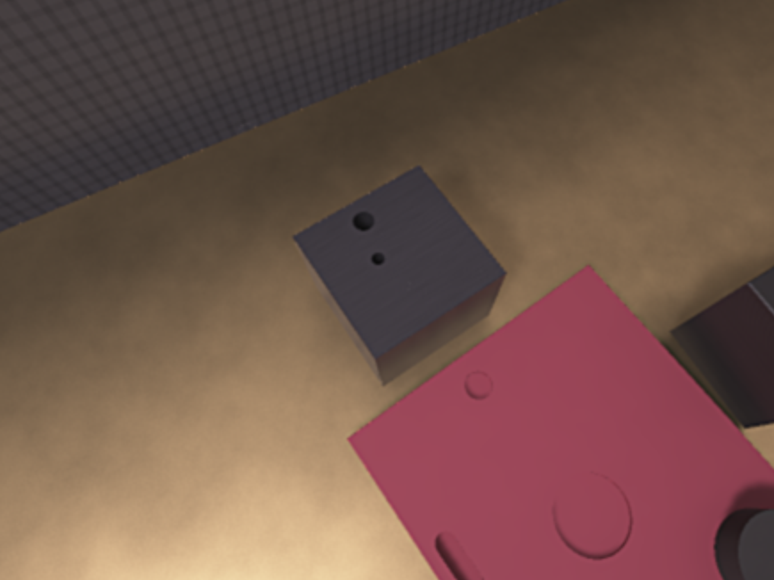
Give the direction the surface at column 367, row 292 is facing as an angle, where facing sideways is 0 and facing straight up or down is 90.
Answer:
90°
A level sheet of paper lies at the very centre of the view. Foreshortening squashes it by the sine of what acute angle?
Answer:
68°
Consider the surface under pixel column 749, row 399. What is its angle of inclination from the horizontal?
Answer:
90°
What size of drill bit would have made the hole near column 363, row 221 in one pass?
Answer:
0.01m
